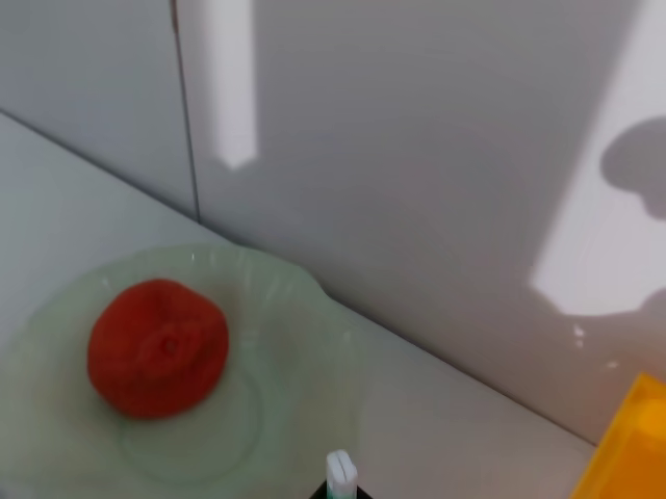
I'd like the distance from the camera to the spot at <563, 262>. In cm, please.
approximately 35.4 centimeters
Under 80 centimeters from the camera, the spot at <560, 478>? Write 1 for yes and 0 for no.
1
From the spot at <611, 62>, how far is the spot at <179, 467>, in cm?
approximately 32.3 centimeters
How far into the scene is the spot at <369, 335>, counting from the camera, in cm?
approximately 47.1 centimeters
farther from camera: the spot at <280, 122> or the spot at <611, 62>?
the spot at <280, 122>
How far away from the viewer does the spot at <179, 467> sit, in cm?
approximately 38.6 centimeters
Please report the distance between the lens and the spot at <251, 364>. In cm, please.
approximately 43.8 centimeters
